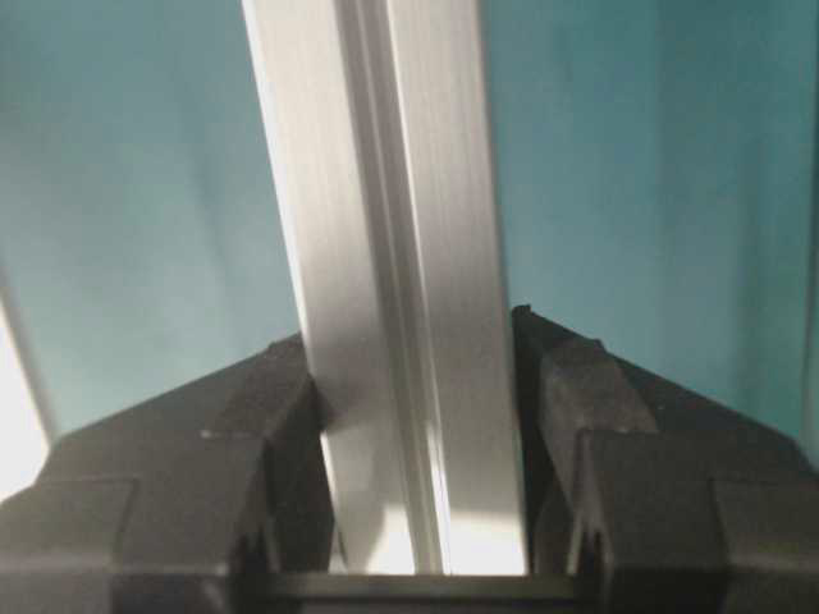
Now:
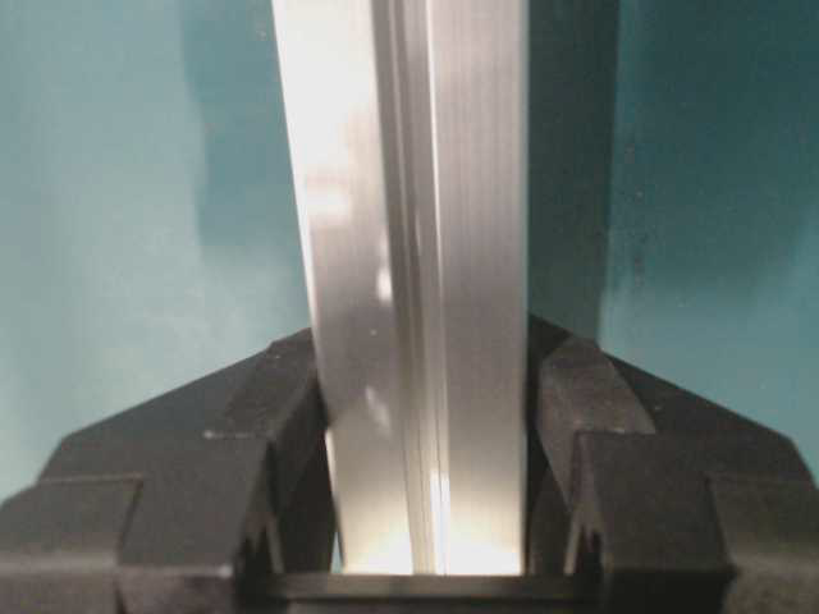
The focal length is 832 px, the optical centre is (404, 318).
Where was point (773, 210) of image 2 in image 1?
[612, 73]
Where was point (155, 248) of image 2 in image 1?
hidden
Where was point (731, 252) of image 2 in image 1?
[599, 92]
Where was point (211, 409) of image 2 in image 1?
on the gripper
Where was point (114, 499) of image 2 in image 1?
on the gripper
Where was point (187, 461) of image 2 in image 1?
on the gripper
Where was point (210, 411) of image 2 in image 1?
on the gripper
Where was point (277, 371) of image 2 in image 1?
on the gripper
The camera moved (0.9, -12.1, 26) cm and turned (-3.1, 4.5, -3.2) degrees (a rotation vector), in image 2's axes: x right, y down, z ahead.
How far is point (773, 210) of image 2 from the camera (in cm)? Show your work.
Same point in image 1: (612, 73)
Lens distortion: small
Without the rotation = (612, 73) rotated by (3.1, -4.5, 3.2) degrees = (561, 38)
Shift in x = 561 - 773 = -212 px
Pixels from centre = 561 - 404 = 157 px
Depth = (focal length * move right - pixels from centre * move ahead) / shift = (832 * 0.9 - 157 * 26) / (-212) = (748.8 - 4082) / (-212) = -3333.2 / (-212) = 15.7 cm
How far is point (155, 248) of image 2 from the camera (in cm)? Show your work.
Same point in image 1: hidden, so can't triangulate
Depth ~ 16.6 cm
